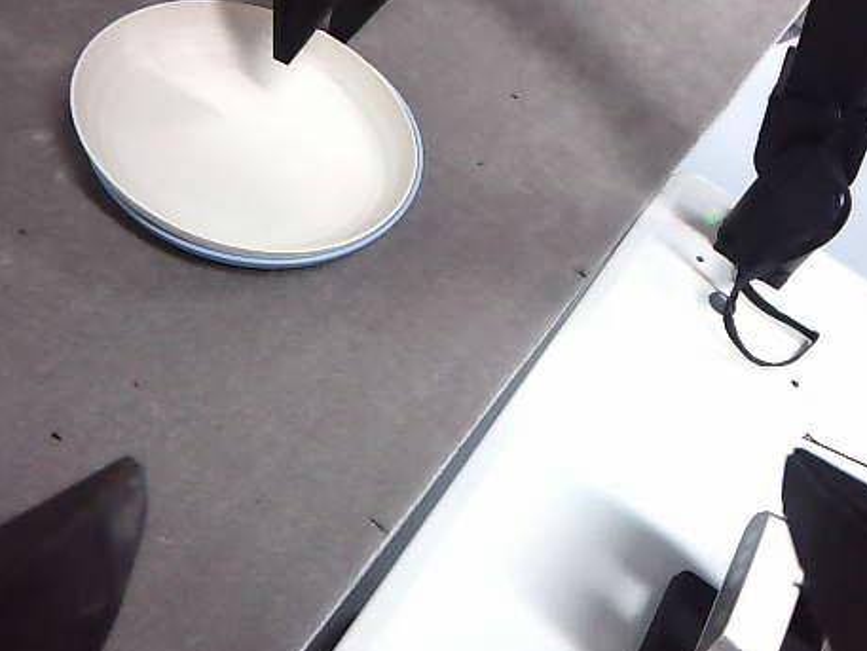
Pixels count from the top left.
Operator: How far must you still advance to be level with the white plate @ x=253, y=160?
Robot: 16.4 inches
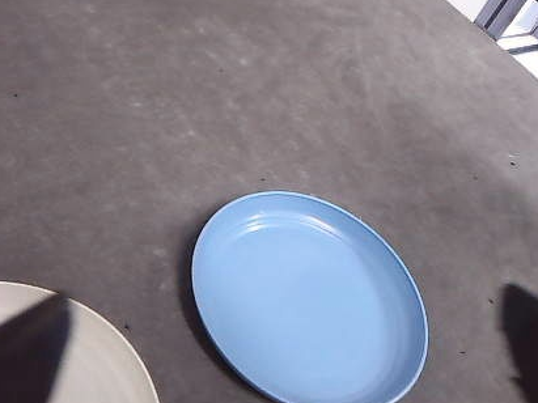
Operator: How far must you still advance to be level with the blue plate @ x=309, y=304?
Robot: 12.2 inches
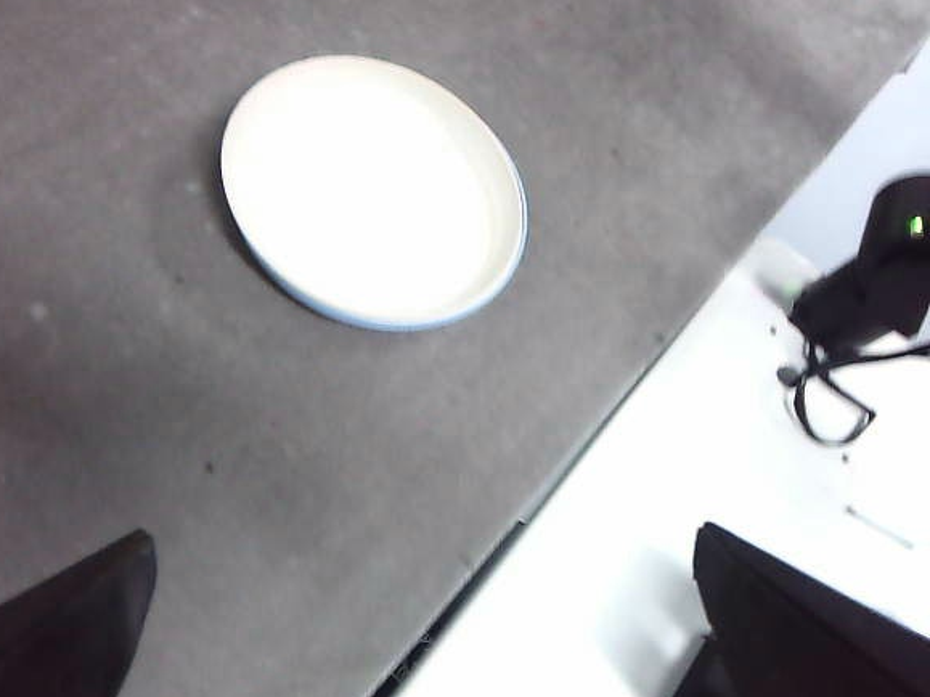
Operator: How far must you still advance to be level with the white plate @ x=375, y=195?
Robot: 16.3 inches
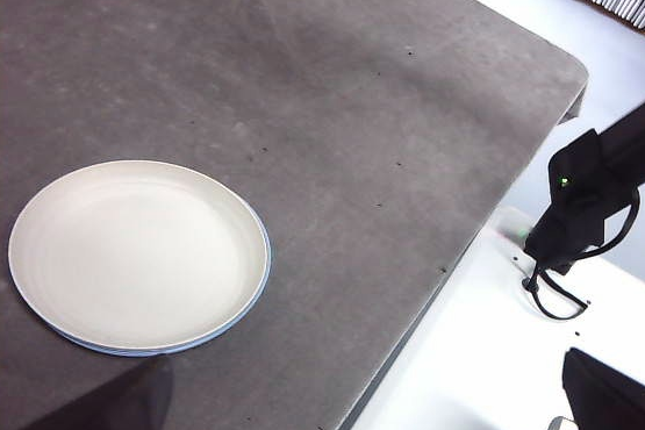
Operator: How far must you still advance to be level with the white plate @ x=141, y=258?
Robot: 13.5 inches
